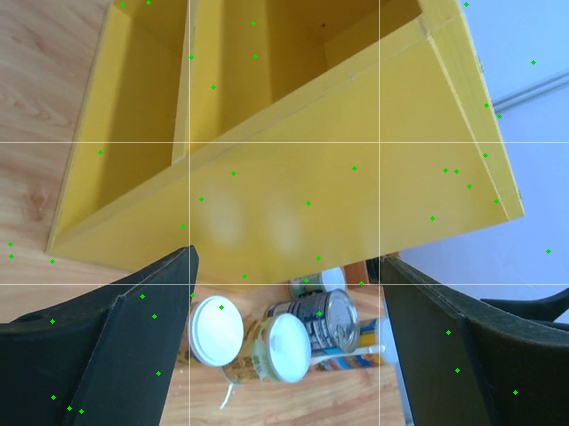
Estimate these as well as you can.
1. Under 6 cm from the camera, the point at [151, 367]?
no
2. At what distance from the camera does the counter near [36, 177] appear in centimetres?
31.4 cm
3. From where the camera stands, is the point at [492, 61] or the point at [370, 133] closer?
the point at [370, 133]
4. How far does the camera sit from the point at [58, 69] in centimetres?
36.4 cm
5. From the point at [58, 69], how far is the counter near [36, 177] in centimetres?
13.2 cm
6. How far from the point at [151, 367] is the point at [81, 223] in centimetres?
21.6 cm
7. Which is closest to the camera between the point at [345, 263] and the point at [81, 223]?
the point at [81, 223]
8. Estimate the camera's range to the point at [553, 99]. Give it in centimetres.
84.7 cm
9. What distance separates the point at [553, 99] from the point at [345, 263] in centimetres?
82.5 cm
